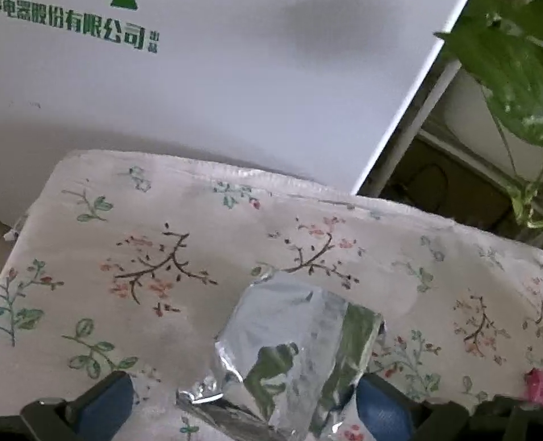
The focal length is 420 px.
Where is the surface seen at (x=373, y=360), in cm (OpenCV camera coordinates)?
(5.2, 6.9, 19.9)

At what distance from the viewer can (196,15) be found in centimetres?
23.0

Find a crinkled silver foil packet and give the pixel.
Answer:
(296, 345)

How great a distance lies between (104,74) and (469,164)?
0.446 metres

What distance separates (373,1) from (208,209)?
14.8 centimetres

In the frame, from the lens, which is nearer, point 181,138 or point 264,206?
point 264,206

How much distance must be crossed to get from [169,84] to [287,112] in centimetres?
8.1

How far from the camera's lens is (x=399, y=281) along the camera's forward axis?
0.811 feet

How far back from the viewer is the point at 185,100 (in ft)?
0.898

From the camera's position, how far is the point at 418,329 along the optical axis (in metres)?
0.224

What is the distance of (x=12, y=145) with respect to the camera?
36.4cm

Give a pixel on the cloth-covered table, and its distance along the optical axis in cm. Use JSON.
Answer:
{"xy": [114, 288], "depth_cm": 18.3}

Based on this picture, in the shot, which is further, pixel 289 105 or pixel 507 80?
pixel 289 105

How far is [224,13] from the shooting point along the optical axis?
0.741 ft

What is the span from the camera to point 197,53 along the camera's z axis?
0.248 metres

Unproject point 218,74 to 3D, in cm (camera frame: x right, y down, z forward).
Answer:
(-3.2, -9.2, 25.4)

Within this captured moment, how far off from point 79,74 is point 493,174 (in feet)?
1.630

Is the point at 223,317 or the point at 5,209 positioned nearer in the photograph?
the point at 223,317

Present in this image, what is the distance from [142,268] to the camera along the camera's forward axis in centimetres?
19.6
